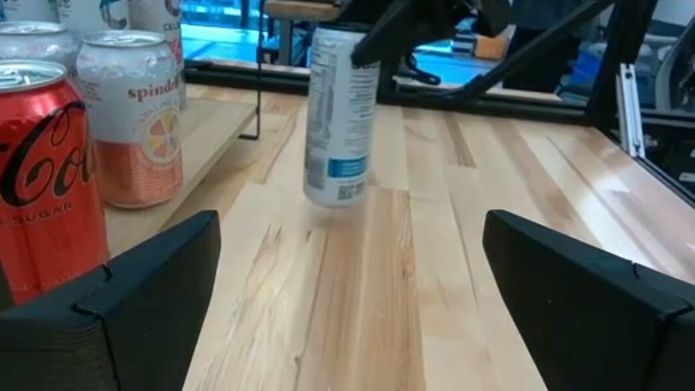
the tall white can at x=343, y=84 physical width: 5.3 centimeters
length (the tall white can at x=343, y=84): 15.1 centimeters
the tall white can at x=343, y=84 range from camera: 33.8 centimeters
